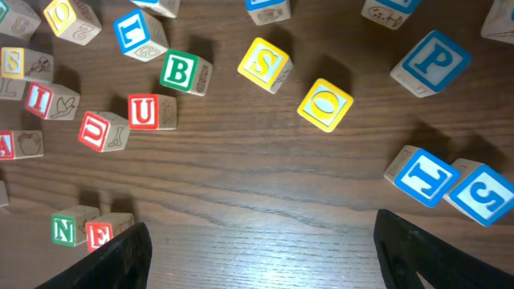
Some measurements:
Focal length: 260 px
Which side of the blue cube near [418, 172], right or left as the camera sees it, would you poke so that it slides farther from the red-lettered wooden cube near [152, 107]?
left
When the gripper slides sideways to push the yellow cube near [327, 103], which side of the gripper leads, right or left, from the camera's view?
right
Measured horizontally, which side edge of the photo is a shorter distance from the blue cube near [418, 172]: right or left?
right
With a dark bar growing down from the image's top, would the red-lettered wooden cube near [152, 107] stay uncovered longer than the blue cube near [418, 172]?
no
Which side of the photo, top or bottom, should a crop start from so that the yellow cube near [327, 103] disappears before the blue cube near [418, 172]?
top
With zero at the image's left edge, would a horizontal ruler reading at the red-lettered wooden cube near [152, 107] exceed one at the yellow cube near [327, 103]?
no
